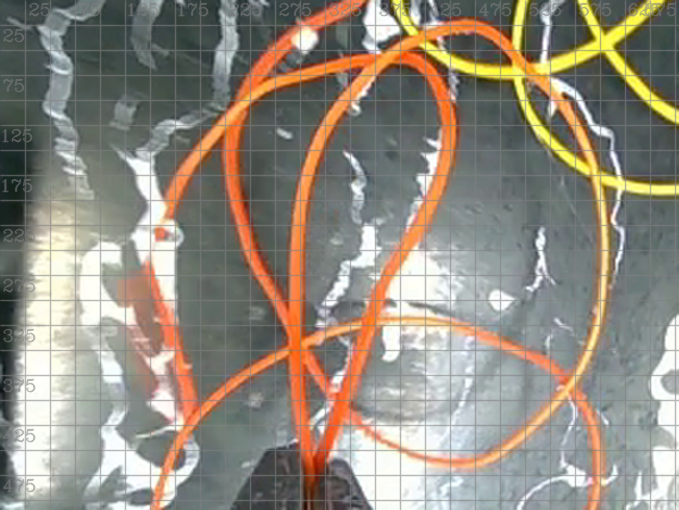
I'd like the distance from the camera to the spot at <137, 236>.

approx. 25.4 cm

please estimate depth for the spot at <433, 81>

approx. 25.7 cm

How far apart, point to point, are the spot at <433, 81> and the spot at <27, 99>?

approx. 11.0 cm

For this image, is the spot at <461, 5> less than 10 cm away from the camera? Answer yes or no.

no

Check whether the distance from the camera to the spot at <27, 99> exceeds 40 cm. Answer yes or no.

no

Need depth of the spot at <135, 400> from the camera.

approx. 25.6 cm

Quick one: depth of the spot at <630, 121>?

approx. 26.1 cm

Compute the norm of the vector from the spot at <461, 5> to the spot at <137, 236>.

approx. 10.8 cm

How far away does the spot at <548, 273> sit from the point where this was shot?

approx. 26.2 cm

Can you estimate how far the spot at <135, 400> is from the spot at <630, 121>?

approx. 16.0 cm

